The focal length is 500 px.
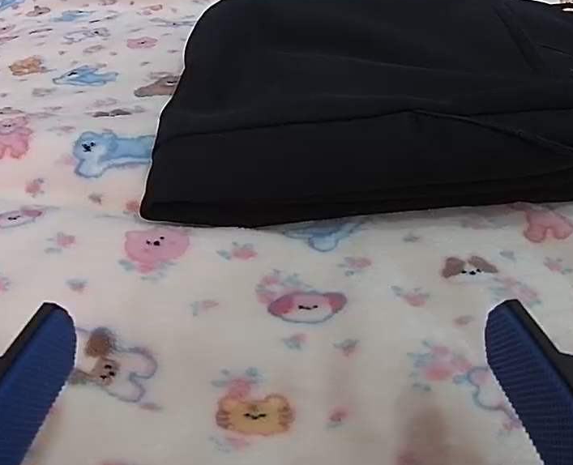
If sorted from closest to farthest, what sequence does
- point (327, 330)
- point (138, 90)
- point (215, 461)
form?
1. point (215, 461)
2. point (327, 330)
3. point (138, 90)

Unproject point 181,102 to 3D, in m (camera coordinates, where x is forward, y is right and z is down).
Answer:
(0.247, -0.054, -0.066)

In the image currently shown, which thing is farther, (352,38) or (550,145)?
(352,38)

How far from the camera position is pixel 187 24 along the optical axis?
42.0 centimetres

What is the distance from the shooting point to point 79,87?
325 mm

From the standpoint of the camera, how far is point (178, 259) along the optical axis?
0.625ft

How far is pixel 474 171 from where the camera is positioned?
0.20 metres

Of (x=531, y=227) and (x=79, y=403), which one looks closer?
(x=79, y=403)

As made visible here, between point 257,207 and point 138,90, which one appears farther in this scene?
point 138,90

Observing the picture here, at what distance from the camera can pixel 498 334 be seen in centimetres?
10.8

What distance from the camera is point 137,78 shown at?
330mm

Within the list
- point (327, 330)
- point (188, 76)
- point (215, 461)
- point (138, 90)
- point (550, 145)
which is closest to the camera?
point (215, 461)

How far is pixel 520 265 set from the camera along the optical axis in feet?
0.61

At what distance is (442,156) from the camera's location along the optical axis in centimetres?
20.3

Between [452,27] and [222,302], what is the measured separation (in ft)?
0.82

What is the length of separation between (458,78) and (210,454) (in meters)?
0.21

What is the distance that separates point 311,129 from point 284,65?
75 mm

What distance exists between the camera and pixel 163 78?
1.073ft

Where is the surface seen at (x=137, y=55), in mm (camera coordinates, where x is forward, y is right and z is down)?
(361, -118, -137)

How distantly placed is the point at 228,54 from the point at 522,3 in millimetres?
245

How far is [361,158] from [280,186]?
0.117 ft

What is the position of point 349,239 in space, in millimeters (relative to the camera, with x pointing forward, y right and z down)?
(203, 26, 3)

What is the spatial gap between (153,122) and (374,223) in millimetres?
134
